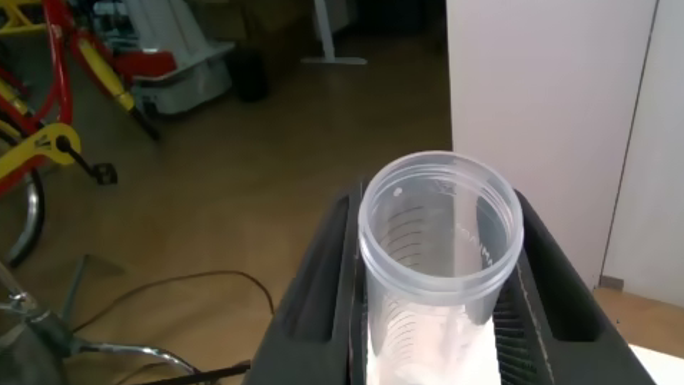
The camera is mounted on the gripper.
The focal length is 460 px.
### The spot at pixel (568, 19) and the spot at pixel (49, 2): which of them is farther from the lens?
That would be the spot at pixel (49, 2).

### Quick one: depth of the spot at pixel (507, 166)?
The spot at pixel (507, 166) sits about 99 centimetres away.

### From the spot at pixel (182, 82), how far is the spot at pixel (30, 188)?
Looks like 119 centimetres.

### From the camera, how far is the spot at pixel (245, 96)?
It's 311 centimetres away.

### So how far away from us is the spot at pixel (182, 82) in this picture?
Its depth is about 303 centimetres.

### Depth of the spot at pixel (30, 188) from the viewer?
I'd estimate 210 centimetres.

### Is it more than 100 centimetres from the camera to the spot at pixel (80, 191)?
yes

